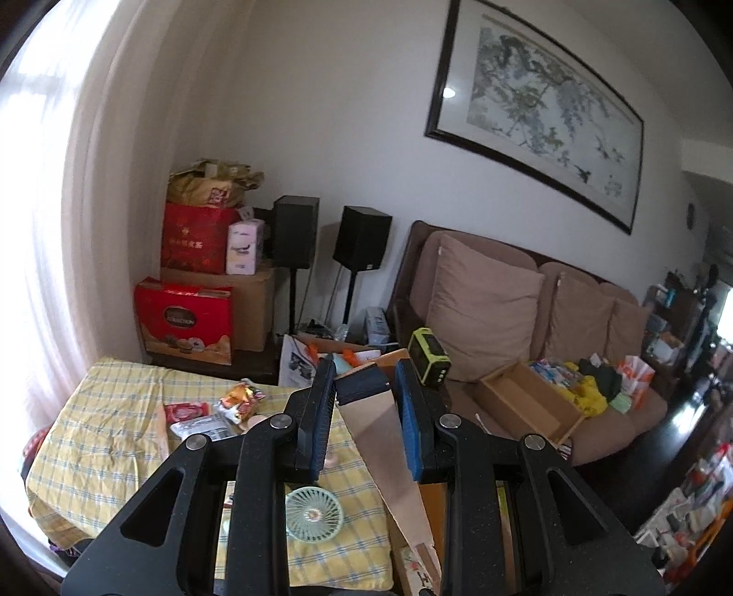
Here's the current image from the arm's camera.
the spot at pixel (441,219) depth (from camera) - 1.202 metres
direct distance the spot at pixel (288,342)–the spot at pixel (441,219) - 0.829 metres
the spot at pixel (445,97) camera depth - 0.981 metres
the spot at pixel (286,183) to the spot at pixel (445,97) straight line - 0.788 metres
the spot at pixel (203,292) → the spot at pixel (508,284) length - 1.082 metres
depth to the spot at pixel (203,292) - 0.714 metres
